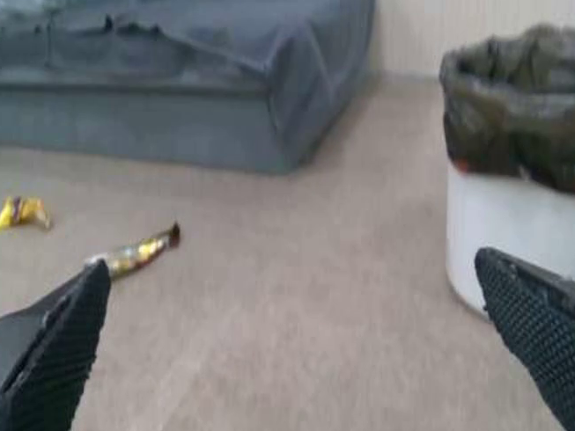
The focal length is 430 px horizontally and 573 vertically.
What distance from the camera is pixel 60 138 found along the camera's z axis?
142.8 cm

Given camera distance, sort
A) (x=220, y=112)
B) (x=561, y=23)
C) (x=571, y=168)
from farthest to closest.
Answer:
(x=561, y=23)
(x=220, y=112)
(x=571, y=168)

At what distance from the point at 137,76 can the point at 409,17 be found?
3.365 ft

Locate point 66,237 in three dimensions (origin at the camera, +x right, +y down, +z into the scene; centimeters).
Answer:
(-52.8, 4.0, 99.6)

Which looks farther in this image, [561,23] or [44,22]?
[561,23]

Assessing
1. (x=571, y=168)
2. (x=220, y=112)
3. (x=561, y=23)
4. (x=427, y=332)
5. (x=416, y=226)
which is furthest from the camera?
(x=561, y=23)

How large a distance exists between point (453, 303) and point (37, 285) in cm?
80.0

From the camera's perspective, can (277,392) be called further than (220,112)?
No

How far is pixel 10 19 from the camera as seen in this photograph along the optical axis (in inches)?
56.37

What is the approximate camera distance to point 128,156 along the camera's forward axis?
1.335 meters

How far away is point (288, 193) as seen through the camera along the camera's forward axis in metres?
1.064

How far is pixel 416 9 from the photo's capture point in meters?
1.649

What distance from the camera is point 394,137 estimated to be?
1.277 m

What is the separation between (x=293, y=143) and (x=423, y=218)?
340 mm

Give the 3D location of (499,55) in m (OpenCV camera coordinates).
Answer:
(0.336, -0.190, 0.728)

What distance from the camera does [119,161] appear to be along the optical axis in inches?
52.32

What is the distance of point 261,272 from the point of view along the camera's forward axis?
32.84 inches

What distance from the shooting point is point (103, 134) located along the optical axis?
1.340 metres

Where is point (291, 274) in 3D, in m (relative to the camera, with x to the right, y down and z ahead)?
(0.007, 0.085, 0.817)

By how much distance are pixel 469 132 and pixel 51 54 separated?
1174 millimetres

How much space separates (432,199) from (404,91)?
0.668 metres

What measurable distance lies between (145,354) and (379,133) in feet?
2.868

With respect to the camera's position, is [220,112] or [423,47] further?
[423,47]
